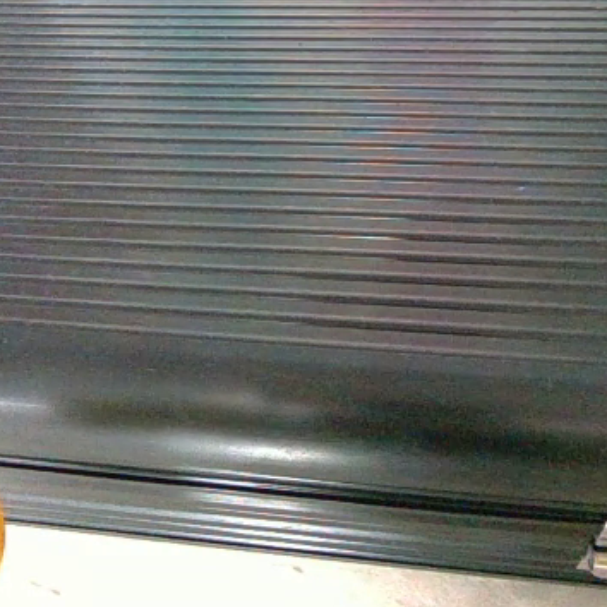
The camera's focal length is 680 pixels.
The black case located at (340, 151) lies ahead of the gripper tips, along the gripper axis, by 6.1 cm.
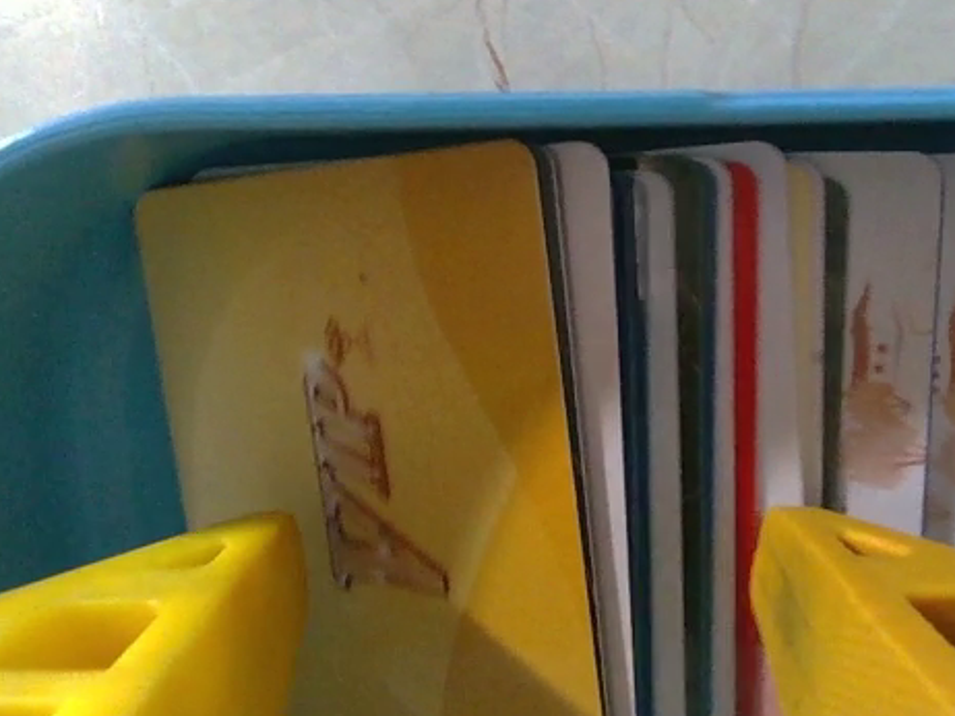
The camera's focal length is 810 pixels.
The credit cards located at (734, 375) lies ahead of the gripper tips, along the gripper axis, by 0.7 cm.
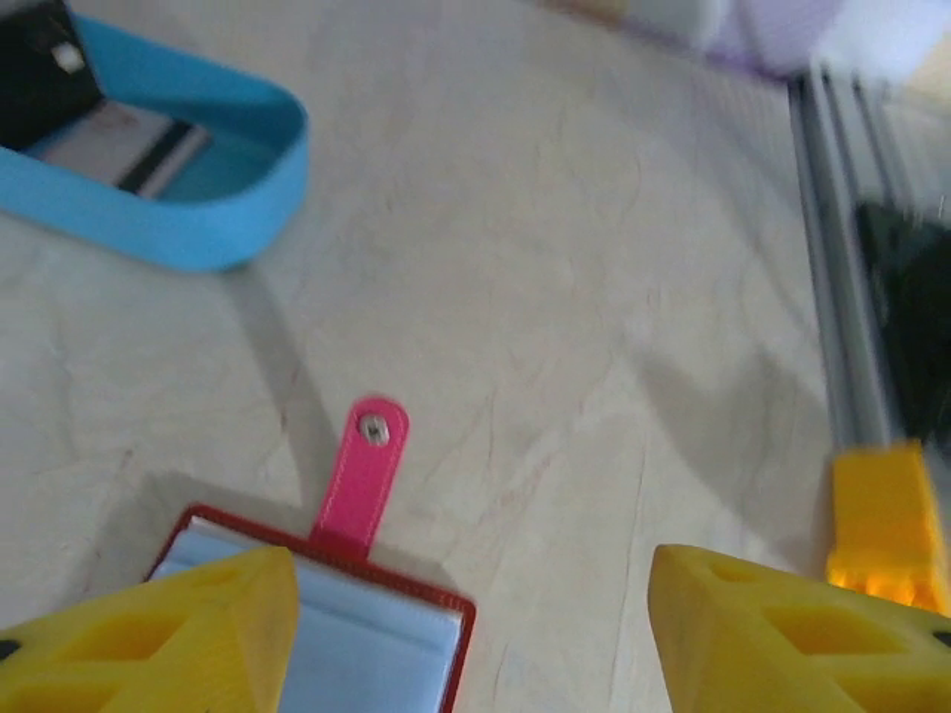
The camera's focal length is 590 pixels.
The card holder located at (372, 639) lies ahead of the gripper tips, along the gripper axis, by 5.5 cm.
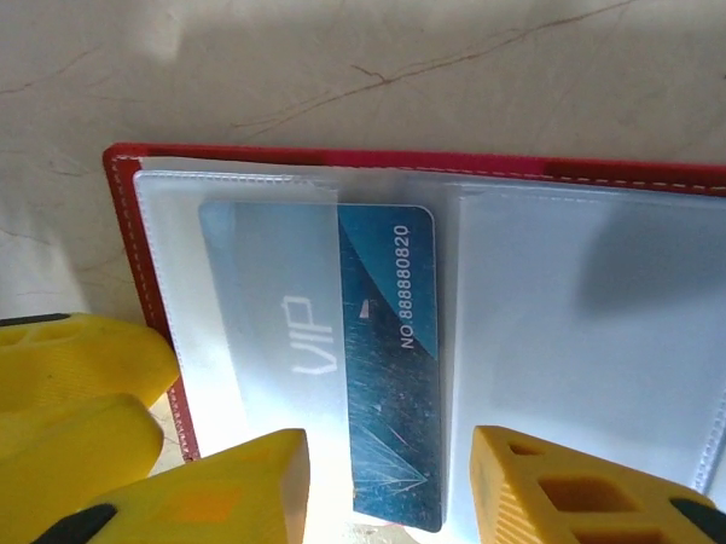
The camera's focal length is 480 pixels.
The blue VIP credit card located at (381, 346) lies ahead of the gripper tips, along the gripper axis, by 1.8 cm.
